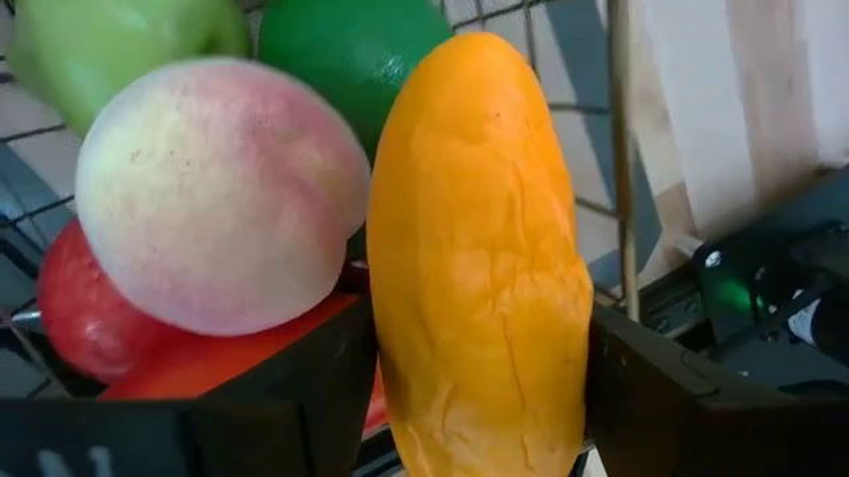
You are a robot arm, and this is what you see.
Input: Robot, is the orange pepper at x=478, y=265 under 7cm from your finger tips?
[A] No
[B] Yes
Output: [B]
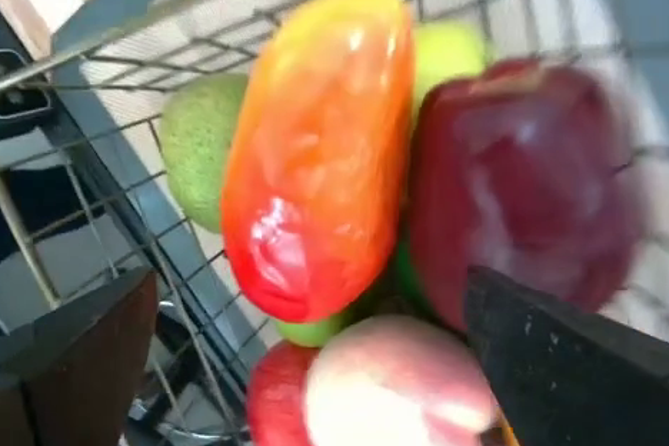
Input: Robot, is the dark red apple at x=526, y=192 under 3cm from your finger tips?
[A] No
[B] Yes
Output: [A]
